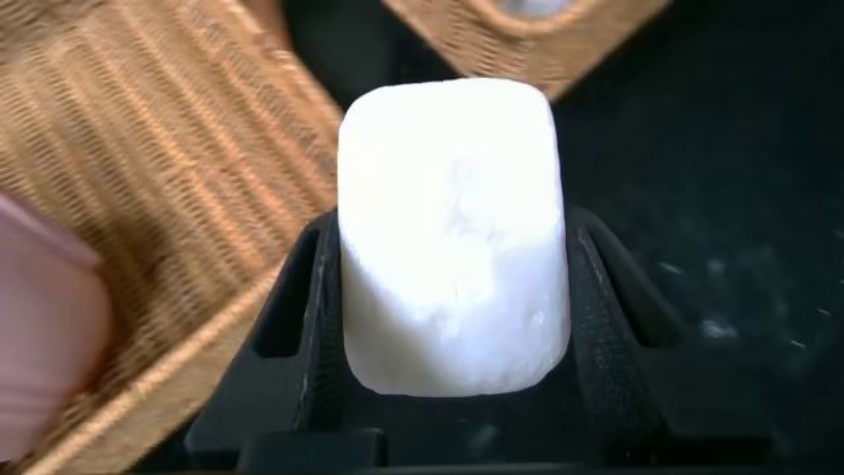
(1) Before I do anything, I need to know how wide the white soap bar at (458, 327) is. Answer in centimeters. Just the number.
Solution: 6
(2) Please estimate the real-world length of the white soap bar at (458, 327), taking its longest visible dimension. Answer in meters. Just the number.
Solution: 0.08
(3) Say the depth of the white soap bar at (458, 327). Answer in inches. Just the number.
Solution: 4
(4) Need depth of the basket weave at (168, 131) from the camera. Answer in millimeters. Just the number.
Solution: 276
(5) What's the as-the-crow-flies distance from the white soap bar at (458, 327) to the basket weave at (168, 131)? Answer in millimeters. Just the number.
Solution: 258
